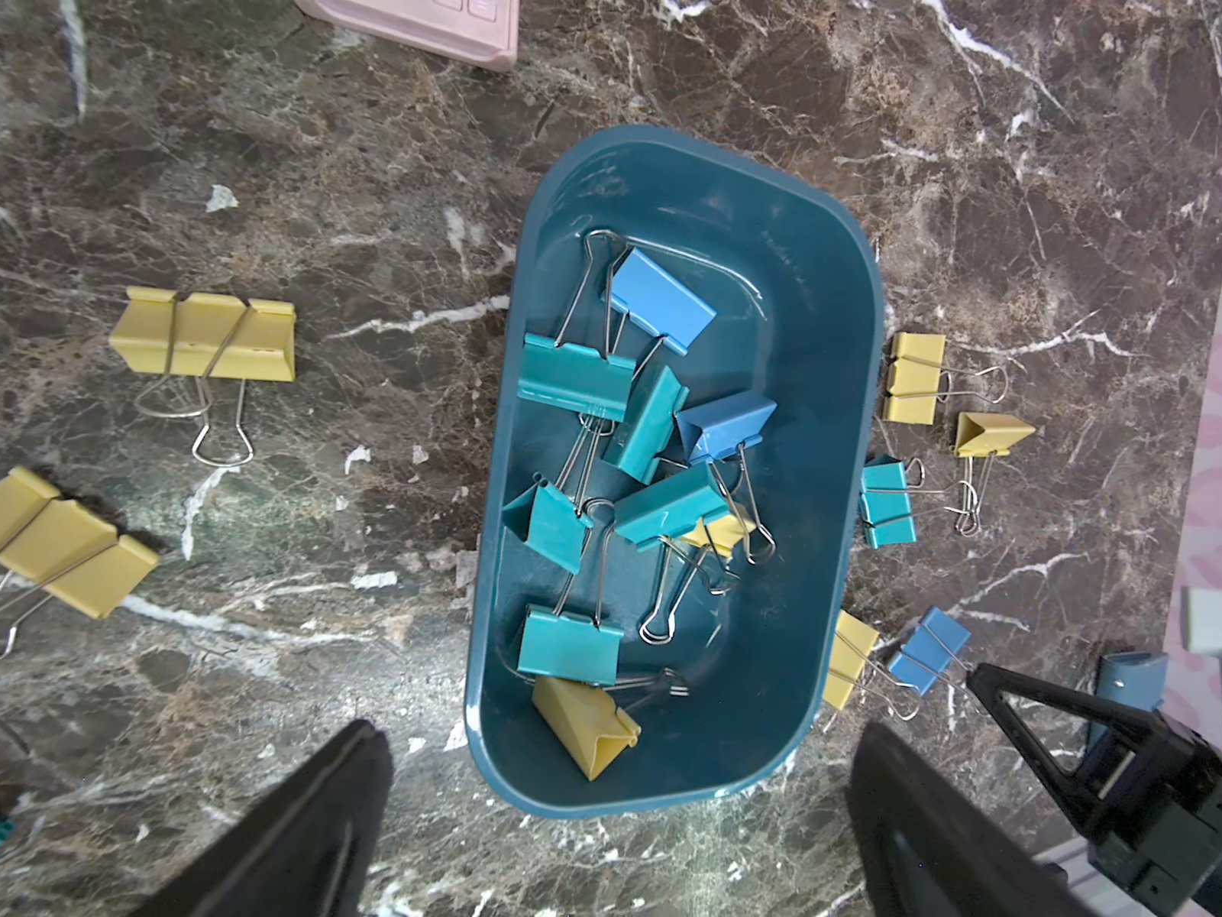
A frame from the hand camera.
the yellow clip seen at (x=594, y=727) span: 4.3 centimeters.
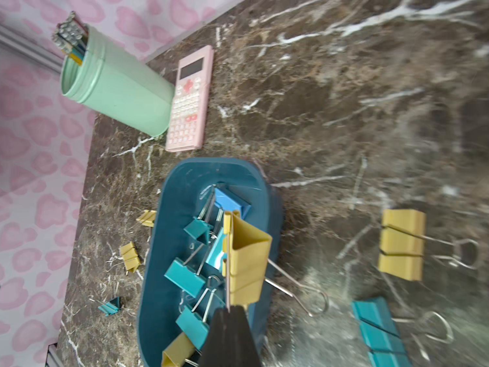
the calculator span: 16.5 centimeters.
